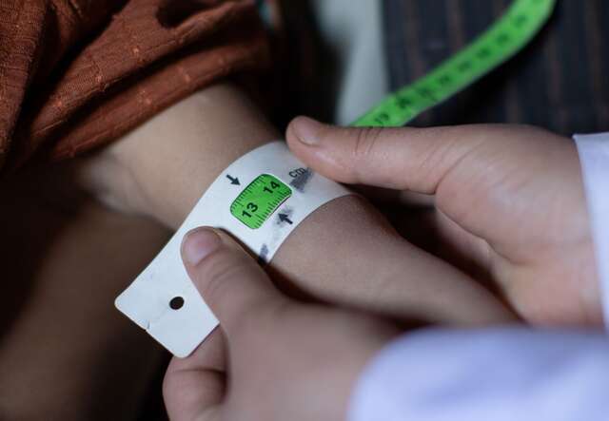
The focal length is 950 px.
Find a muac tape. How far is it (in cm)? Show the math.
Position in the image: (241, 214)
Edge pixels: (142, 326), (300, 162)
Size in pixels = √((300 - 142)² + (326 - 162)²) = 228 px
True size ≈ 7.0 cm
Distance = focal length × true size / size in pixels = 950 × 7.0 / 228 = 29.2 cm
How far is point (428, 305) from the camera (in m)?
0.269
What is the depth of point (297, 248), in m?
0.291
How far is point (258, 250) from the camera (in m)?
0.289
